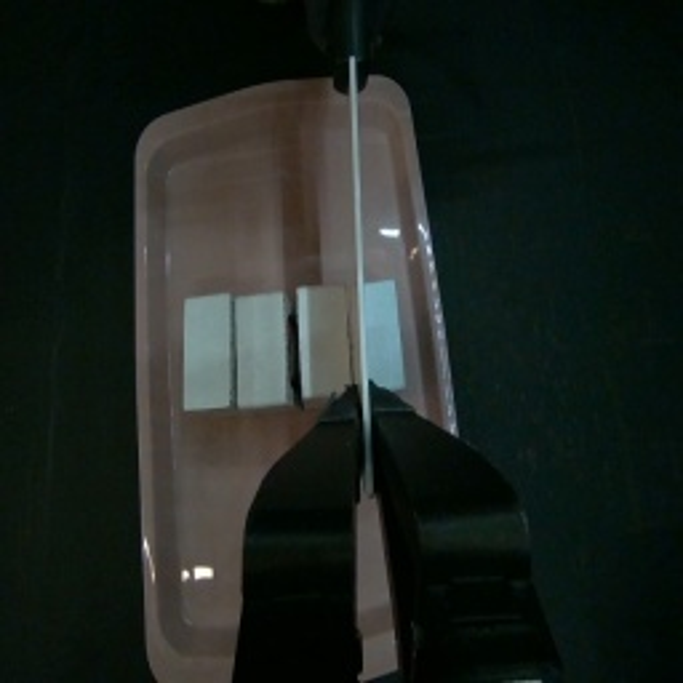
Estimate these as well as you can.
Looking at pixel (556,622) and pixel (166,409), the camera sits closer to pixel (556,622).
Looking through the camera, pixel (433,508) is about 0.078 m away.
Pixel (574,273) is at a depth of 0.220 m.
From where the picture was taken, pixel (249,110) is about 0.241 m away.
Relative to the camera, pixel (580,241) sits at a depth of 0.223 m.
The distance from the camera to pixel (540,414) is 0.207 m.
